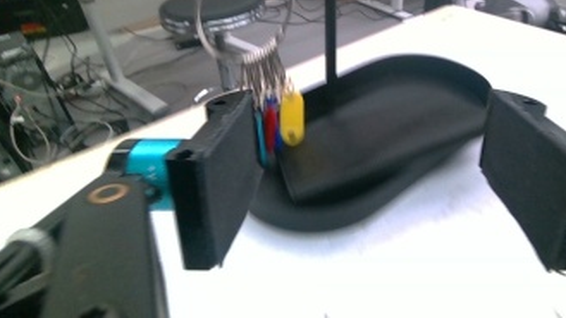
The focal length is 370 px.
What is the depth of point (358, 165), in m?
0.29
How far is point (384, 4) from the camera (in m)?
2.55
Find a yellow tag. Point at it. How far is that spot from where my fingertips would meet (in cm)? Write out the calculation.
Where the fingertips would meet: at (369, 136), depth ≈ 11.4 cm
Yellow tag: at (293, 102), depth ≈ 34.0 cm
Ahead = object depth - fingertip depth = 34.0 - 11.4 = 22.6 cm
Right of the fingertips ≈ -5.0 cm
Down from the fingertips ≈ -1.6 cm
Distance = √(ahead² + right² + down²) = √(22.6² + (-5.0)² + (-1.6)²) = 23.2 cm
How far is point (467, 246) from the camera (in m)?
0.28
